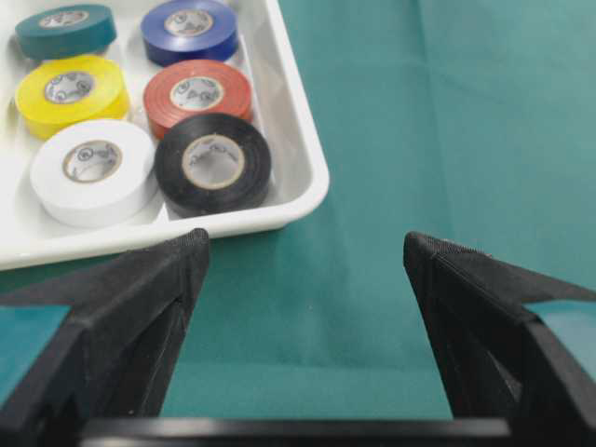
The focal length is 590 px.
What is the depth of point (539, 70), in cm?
45.8
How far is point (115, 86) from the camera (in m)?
0.411
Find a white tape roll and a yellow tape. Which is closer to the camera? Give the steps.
White tape roll: pixel (91, 171), depth ≈ 38.7 cm
Yellow tape: pixel (67, 92), depth ≈ 43.0 cm
Depths: 38.7 < 43.0
Closer to the camera: white tape roll
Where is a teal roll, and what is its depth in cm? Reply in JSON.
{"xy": [67, 32], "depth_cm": 42.5}
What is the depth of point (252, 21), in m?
0.471
